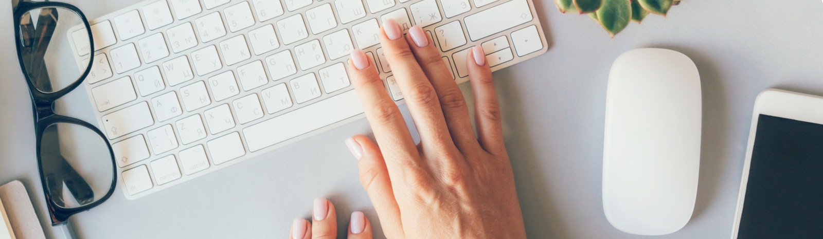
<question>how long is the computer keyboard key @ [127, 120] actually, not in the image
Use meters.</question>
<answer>0.032 m</answer>
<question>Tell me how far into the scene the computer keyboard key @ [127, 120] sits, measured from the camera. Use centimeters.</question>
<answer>26.3 cm</answer>
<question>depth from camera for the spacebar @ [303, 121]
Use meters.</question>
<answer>0.259 m</answer>
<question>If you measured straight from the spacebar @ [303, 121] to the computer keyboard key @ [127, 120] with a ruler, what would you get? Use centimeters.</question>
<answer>11.1 cm</answer>
